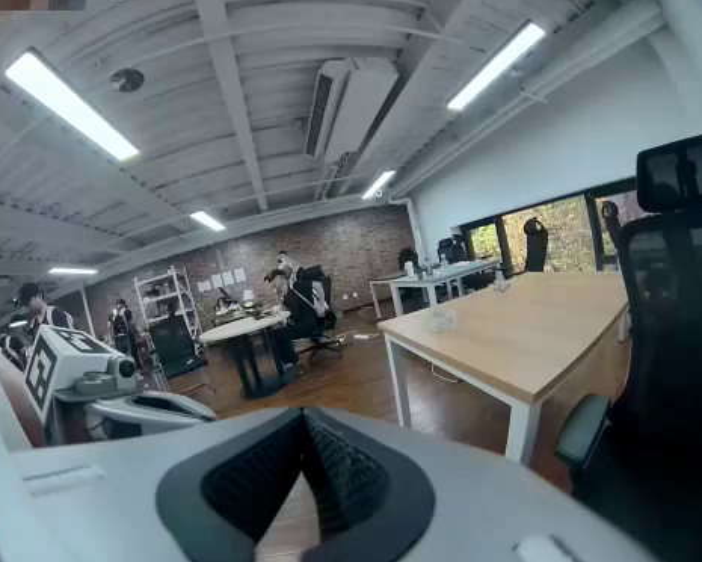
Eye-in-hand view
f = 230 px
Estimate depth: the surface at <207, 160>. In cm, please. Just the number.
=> 244.9
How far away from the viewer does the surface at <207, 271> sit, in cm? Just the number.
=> 418.0
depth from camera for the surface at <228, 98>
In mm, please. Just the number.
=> 1373
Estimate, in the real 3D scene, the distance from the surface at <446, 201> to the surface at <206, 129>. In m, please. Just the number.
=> 4.203
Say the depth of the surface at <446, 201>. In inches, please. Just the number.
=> 173.9
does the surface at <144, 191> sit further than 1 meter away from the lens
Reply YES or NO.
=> YES
